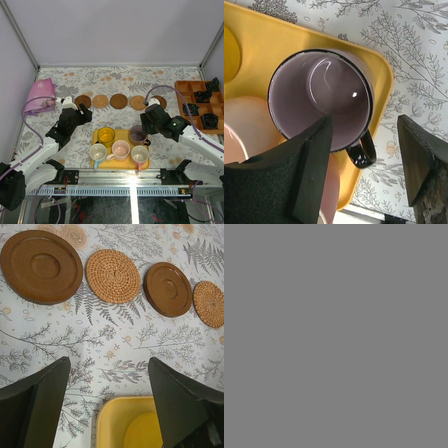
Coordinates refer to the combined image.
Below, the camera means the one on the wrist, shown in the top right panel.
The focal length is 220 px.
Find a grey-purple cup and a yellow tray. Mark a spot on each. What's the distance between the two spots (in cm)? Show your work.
Grey-purple cup: pixel (319, 98), depth ≈ 25.6 cm
Yellow tray: pixel (268, 39), depth ≈ 25.8 cm
Difference across the image ≈ 9.2 cm
Depth difference = 25.8 - 25.6 = 0.2 cm
Straight-line distance = √(difference across the image² + depth difference²) = √(9.2² + 0.2²) = 9.2 cm
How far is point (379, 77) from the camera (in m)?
0.257
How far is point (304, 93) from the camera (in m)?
0.240
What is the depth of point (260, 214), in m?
0.056
